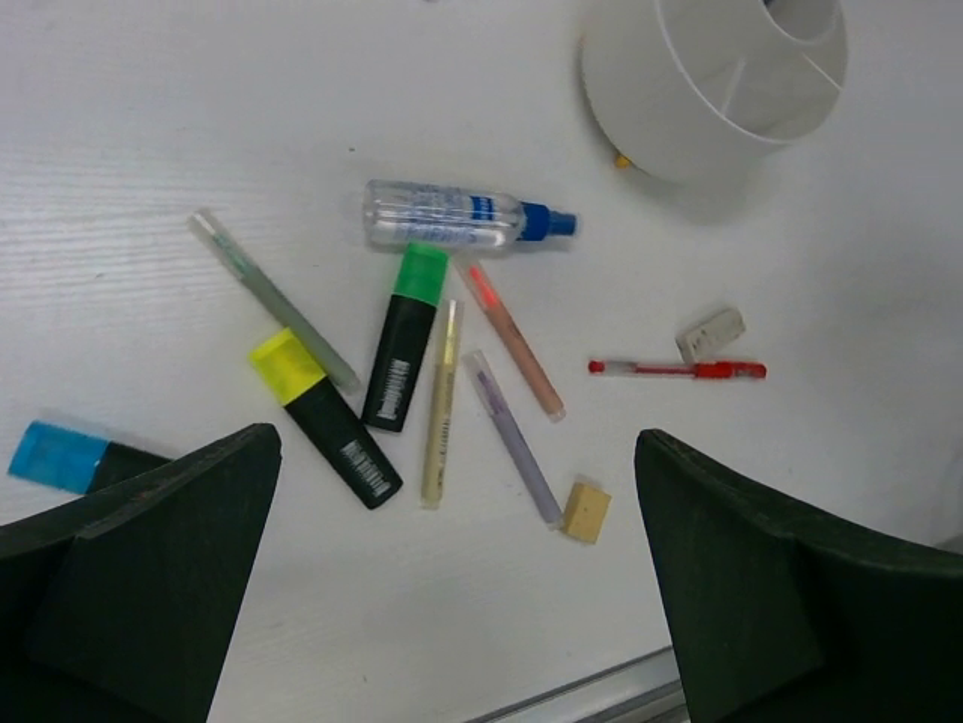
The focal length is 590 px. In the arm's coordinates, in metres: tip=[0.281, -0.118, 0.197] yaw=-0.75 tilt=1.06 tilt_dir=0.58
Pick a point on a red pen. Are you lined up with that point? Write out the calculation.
Red pen: pixel (604, 368)
Spot straight below the gripper: (336, 439)
Error right in the picture ≈ 0.169 m
Error up in the picture ≈ 0.047 m
Picture right, in the arm's axes = (cos(yaw), sin(yaw)) = (cos(-0.75), sin(-0.75)) = (0.732, -0.682)
Picture up, in the arm's axes = (-sin(yaw), cos(yaw)) = (0.682, 0.732)
Move = error right * picture right + error up * picture up = 0.169 * (0.732, -0.682) + 0.047 * (0.682, 0.732) = (0.156, -0.081) m
Target = tip + move = (0.281, -0.118) + (0.156, -0.081) = (0.437, -0.199) m
Length of the move = sqrt(0.156^2 + (-0.081)^2) = 0.176 m
Lined up (within 0.02 m)? 0.176 >= 0.02, so no
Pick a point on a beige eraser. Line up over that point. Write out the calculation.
Beige eraser: pixel (587, 508)
Spot straight below the gripper: (336, 439)
Error right in the picture ≈ 0.154 m
Error up in the picture ≈ -0.040 m
Picture right, in the arm's axes = (cos(yaw), sin(yaw)) = (cos(-0.75), sin(-0.75)) = (0.732, -0.682)
Picture up, in the arm's axes = (-sin(yaw), cos(yaw)) = (0.682, 0.732)
Move = error right * picture right + error up * picture up = 0.154 * (0.732, -0.682) + (-0.040) * (0.682, 0.732) = (0.085, -0.134) m
Target = tip + move = (0.281, -0.118) + (0.085, -0.134) = (0.366, -0.252) m
Length of the move = sqrt(0.085^2 + (-0.134)^2) = 0.159 m
Lined up before the move (within 0.02 m)? 0.159 >= 0.02, so no
